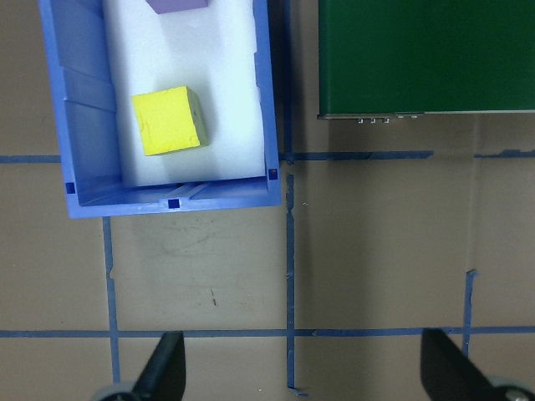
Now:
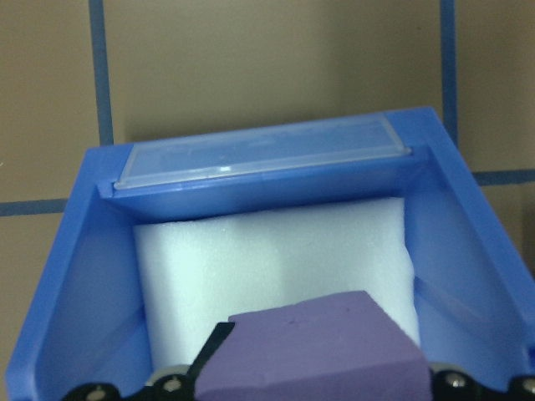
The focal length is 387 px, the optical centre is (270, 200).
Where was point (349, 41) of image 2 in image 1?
out of view
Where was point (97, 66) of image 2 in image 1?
out of view
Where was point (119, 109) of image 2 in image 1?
out of view
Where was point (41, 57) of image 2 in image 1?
out of view
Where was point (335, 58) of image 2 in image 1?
out of view
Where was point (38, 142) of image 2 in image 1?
out of view
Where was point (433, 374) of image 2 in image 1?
on the gripper
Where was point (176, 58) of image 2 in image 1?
out of view
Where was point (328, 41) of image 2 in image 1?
out of view
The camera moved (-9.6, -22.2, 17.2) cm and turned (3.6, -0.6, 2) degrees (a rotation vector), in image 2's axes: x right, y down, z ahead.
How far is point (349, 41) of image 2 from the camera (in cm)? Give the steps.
In image 1: out of view, so can't triangulate
Depth by eye ≈ 29.9 cm
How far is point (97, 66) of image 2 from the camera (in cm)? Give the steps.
In image 1: out of view, so can't triangulate
Depth by eye ≈ 30.3 cm
